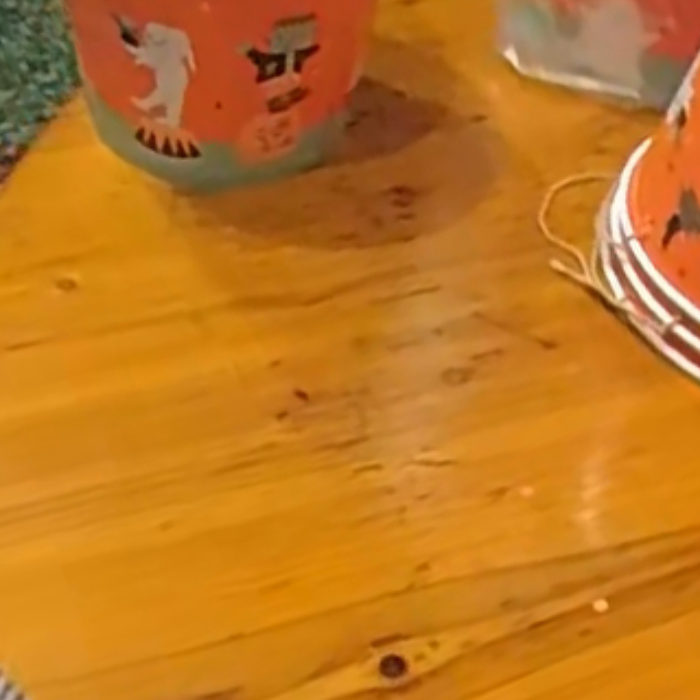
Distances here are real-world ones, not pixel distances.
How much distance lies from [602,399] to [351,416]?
0.350 ft

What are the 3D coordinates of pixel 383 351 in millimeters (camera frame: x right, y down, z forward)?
(14, 0, 513)

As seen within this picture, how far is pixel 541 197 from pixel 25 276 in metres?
0.242

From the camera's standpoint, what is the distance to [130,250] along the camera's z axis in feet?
1.757

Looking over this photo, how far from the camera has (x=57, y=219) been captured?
21.05 inches

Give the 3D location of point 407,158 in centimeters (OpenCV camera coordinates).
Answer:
(2.8, -9.1, 58.9)

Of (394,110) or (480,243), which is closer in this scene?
(480,243)

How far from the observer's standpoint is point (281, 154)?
56.5 cm

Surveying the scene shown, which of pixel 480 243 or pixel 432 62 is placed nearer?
pixel 480 243

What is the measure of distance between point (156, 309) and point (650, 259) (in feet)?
0.687

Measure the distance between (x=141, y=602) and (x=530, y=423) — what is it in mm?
171

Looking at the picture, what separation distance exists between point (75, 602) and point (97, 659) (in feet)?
0.077

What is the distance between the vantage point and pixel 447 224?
566mm

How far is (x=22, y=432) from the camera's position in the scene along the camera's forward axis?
465 mm

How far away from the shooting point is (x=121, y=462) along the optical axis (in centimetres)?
46.3

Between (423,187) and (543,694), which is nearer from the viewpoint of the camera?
(543,694)

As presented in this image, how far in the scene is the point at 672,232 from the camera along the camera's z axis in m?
0.515

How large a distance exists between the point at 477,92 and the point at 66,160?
22.7 cm

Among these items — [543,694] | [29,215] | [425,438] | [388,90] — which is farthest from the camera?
[388,90]

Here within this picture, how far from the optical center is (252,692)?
0.411 meters

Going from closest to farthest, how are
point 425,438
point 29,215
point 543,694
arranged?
point 543,694, point 425,438, point 29,215

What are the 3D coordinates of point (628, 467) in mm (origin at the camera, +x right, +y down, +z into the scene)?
(109, 46, 494)

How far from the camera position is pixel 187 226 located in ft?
1.805
